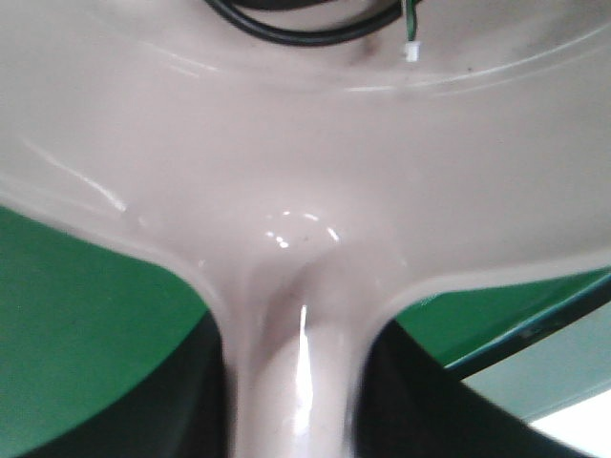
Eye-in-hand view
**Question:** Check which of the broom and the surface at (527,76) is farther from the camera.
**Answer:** Not in the image.

**Question:** At which pixel can you see the dustpan handle, and how far away, in m?
**Answer:** (297,364), 0.088 metres

